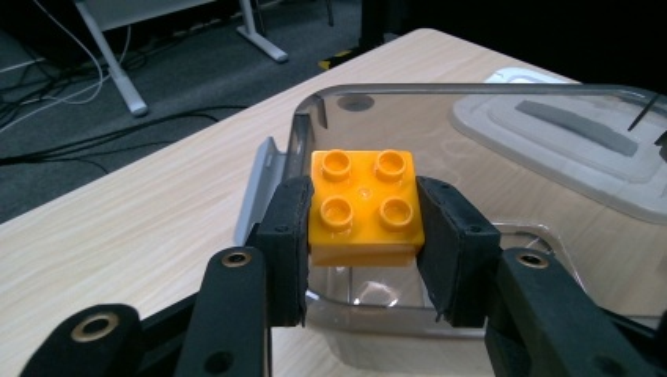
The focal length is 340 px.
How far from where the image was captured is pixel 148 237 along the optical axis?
31.0 centimetres

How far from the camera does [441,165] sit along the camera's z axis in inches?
10.58

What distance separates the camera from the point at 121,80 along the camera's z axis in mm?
1636

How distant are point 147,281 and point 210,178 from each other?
120mm

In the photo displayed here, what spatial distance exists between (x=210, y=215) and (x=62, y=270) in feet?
0.421

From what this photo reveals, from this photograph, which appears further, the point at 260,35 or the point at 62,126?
the point at 260,35

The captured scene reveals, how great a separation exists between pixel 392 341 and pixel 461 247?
72 mm

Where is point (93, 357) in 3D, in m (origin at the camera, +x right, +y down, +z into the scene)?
(-0.035, 0.025, 0.050)

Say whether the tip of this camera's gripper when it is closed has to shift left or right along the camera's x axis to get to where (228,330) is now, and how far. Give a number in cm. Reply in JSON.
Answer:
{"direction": "left", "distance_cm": 2.6}

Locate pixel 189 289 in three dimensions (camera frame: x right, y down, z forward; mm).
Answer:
(-116, 82, 275)

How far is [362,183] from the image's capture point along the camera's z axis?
11.0cm

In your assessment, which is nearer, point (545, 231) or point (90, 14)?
point (545, 231)

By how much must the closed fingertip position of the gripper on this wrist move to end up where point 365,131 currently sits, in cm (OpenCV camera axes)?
(1.3, -4.9, 13.1)

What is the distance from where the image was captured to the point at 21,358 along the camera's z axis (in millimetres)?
244

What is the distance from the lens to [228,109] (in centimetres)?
152.2

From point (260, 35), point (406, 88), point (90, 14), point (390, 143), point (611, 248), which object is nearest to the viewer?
point (406, 88)

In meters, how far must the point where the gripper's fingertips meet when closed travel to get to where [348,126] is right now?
0.137

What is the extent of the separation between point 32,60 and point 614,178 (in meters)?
2.375

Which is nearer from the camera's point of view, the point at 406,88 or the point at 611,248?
the point at 406,88

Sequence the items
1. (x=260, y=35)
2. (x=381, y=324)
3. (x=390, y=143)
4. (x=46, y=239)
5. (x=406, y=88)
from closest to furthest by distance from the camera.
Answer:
(x=381, y=324) → (x=406, y=88) → (x=390, y=143) → (x=46, y=239) → (x=260, y=35)

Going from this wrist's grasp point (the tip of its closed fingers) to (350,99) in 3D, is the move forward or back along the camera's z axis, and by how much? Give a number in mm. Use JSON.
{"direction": "forward", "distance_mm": 115}

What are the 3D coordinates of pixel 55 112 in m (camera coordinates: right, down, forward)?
(-1.273, -0.351, 1.553)

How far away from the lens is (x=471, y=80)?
468mm

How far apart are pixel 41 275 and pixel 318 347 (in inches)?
9.66

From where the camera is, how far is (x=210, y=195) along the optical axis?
0.343m

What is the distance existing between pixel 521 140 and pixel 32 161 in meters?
1.712

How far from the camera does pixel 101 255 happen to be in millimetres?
299
